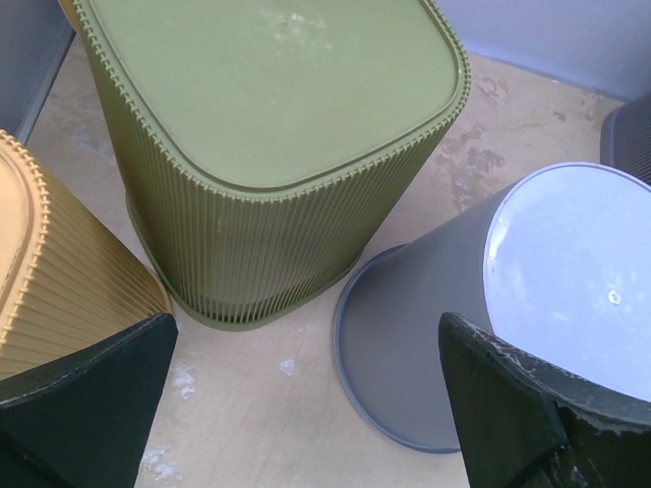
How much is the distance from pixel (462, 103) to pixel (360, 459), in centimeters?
38.0 centimeters
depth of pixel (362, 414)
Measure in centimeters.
47.7 centimeters
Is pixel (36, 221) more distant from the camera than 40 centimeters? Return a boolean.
false
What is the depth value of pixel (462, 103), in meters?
0.258 meters
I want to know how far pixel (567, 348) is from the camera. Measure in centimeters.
25.9 centimeters
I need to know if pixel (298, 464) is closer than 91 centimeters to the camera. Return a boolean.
true
